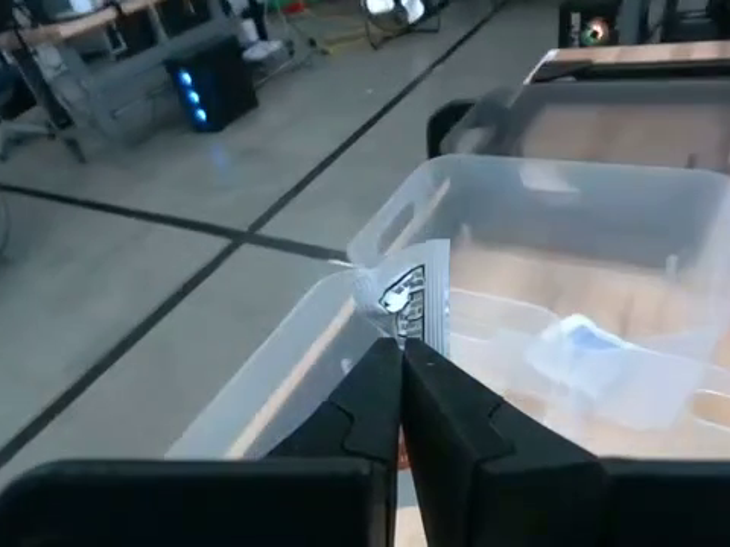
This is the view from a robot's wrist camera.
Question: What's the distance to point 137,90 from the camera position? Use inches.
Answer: 122.5 inches

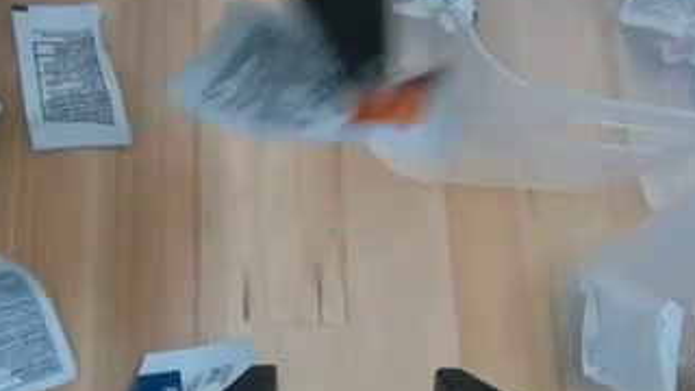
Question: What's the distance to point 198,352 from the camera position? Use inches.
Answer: 8.6 inches

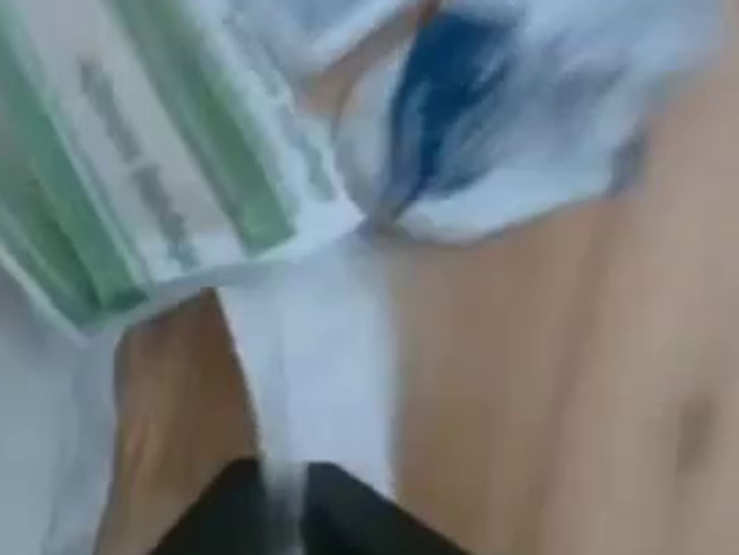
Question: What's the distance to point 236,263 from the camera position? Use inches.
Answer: 4.6 inches

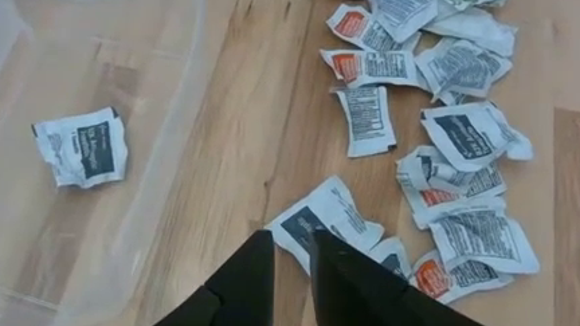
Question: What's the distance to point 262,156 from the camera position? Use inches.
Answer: 10.6 inches

